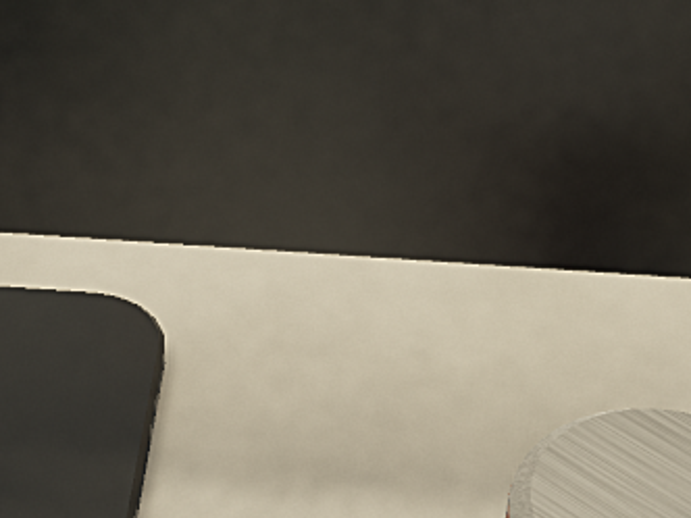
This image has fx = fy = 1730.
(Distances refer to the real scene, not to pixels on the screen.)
What is the Euclidean distance between the point at (x=88, y=510) and the point at (x=440, y=200)?

14.6cm

Which is further into the scene, the point at (x=111, y=452) or the point at (x=263, y=246)?

the point at (x=111, y=452)

How far is the point at (x=390, y=335) from where the picture was taken?

57.8cm

Estimate how far from the lens the point at (x=88, y=510) is.

49.9cm

Work out how far the point at (x=440, y=200) is from the camera's viewpoint.

43.3cm

Depth to the point at (x=598, y=277), please.

60.7cm

What's the z-distance of the point at (x=13, y=246) from the camera?

60.4cm

